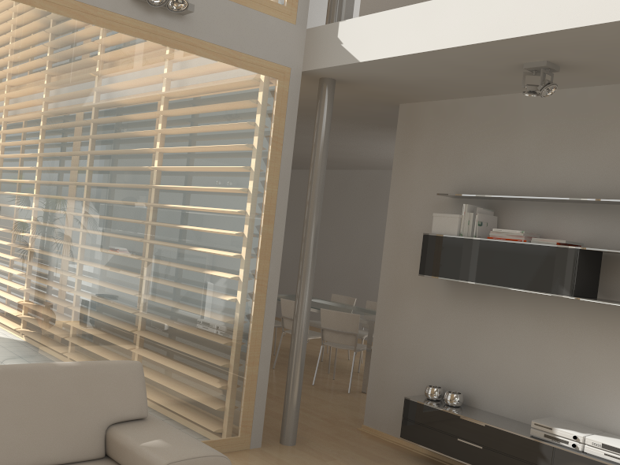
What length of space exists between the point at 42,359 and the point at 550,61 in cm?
335

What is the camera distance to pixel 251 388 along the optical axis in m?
4.88

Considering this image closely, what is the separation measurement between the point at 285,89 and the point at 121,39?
4.04 ft

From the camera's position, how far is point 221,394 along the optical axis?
4.72 meters

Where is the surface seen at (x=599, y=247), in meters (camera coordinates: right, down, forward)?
(1.82, 0.09, 4.37)

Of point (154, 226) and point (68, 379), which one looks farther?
point (154, 226)

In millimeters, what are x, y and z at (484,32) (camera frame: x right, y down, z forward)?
(951, -1085, 3836)

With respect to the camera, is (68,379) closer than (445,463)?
Yes

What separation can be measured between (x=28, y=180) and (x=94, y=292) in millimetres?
743

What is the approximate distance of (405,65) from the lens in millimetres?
4495

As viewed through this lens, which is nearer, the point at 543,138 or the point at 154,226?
the point at 154,226

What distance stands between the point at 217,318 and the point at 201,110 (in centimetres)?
137

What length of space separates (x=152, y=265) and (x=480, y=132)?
2.54 meters

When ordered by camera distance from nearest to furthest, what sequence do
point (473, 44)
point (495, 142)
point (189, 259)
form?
point (473, 44), point (189, 259), point (495, 142)

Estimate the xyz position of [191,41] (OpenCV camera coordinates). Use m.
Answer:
(-0.74, -1.19, 4.39)

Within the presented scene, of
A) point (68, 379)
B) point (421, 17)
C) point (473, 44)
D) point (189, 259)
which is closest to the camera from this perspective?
point (68, 379)

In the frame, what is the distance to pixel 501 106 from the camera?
5.01m

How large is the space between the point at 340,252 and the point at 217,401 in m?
7.04

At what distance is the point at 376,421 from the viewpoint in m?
5.63

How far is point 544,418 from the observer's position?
440 cm

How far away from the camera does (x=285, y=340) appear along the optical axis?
1012 cm

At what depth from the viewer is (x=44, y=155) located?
3842 millimetres

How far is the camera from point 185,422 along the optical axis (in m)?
4.55
